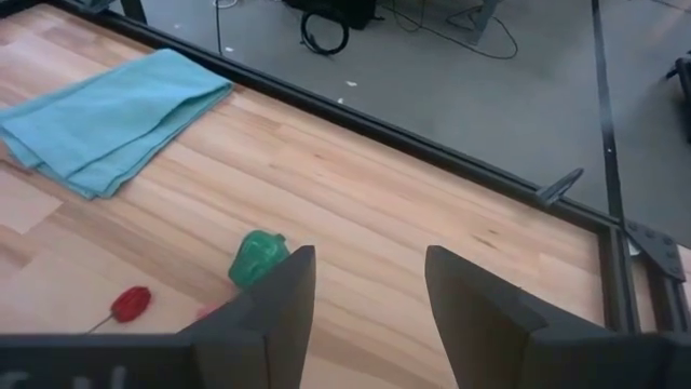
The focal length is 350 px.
the point at (447, 251) depth (from camera): 10.0 cm
the point at (572, 81) distance from lens: 244.7 cm
further back: the point at (517, 354) or the point at (457, 369): The point at (457, 369)
